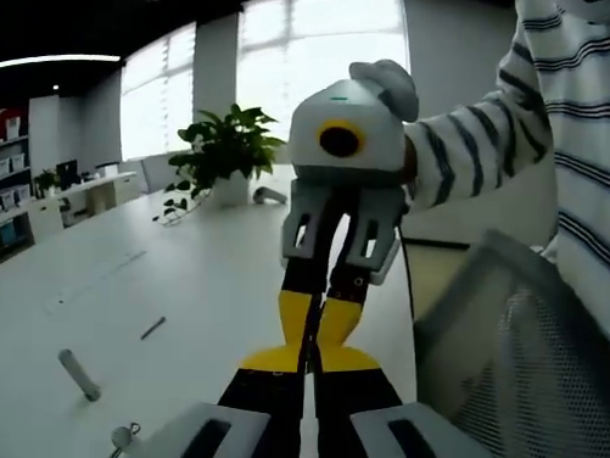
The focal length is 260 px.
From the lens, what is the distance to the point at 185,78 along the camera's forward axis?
2636mm

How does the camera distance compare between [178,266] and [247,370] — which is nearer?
[247,370]

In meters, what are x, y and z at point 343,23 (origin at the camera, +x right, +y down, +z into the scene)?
(0.380, -1.992, 1.889)

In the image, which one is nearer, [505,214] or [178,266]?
[178,266]

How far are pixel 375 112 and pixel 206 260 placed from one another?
1.493ft

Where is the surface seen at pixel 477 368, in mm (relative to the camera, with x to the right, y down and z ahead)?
(184, 148, 198)

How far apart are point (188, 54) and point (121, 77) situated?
5.484ft

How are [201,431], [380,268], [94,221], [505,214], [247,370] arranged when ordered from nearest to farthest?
[201,431], [247,370], [380,268], [94,221], [505,214]

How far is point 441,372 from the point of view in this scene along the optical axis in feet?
0.799

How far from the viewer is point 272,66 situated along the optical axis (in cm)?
225.1

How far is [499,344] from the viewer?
0.185 m

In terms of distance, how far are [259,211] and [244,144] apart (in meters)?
0.249

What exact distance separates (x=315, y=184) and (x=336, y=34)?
2.581 metres

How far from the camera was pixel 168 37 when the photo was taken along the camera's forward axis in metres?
2.491

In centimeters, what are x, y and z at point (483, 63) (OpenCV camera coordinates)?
(158.3, -145.9, 150.0)

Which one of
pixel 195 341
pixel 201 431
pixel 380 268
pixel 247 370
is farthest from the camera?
pixel 195 341

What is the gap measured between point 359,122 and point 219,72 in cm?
298.1

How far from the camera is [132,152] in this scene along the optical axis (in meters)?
3.321

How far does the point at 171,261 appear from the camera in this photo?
19.08 inches

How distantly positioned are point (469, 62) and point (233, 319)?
2530mm

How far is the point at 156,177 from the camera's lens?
4.795 ft

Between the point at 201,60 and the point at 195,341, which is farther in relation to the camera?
the point at 201,60

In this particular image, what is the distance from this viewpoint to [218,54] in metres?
2.307
